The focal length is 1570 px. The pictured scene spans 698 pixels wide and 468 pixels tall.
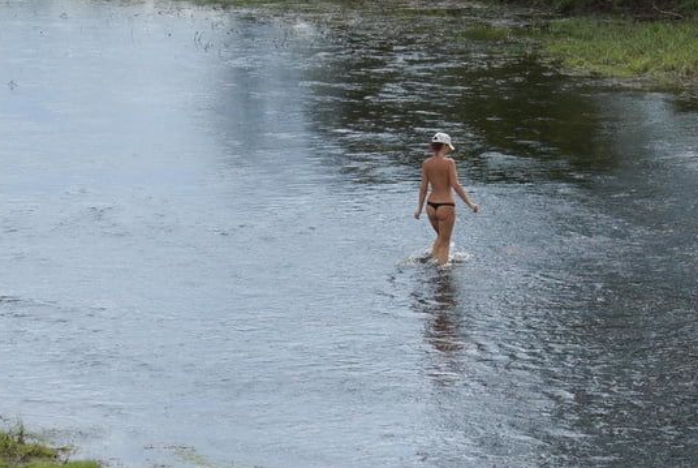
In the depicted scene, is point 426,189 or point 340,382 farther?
point 426,189

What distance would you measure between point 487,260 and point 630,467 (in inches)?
235

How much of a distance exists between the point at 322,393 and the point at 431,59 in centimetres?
1919

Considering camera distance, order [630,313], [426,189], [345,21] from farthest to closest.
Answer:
[345,21], [426,189], [630,313]

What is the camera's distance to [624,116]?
2518 centimetres

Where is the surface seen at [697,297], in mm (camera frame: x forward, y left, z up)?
(15341, -3440, -633)

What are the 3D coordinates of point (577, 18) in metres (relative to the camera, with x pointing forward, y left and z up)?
(35.57, -5.24, 4.93)

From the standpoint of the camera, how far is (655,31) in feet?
106

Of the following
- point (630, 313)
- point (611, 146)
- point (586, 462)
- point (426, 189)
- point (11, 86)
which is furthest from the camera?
point (11, 86)

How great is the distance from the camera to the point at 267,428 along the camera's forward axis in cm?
1225

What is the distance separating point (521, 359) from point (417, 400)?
136cm

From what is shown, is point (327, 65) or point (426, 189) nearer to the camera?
point (426, 189)

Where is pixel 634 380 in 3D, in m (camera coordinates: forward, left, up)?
(13.07, -2.40, -1.22)

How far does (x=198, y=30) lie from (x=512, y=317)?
22.9 meters

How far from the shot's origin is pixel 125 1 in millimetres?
42058

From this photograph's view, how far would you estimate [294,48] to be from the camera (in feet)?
109

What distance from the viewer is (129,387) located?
522 inches

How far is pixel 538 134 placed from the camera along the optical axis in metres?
24.0

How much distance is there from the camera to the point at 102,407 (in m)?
12.8

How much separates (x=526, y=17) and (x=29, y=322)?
2358cm

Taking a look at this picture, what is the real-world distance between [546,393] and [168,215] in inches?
307

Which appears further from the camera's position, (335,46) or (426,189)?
(335,46)

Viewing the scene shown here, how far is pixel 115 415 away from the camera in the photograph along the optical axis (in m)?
12.6
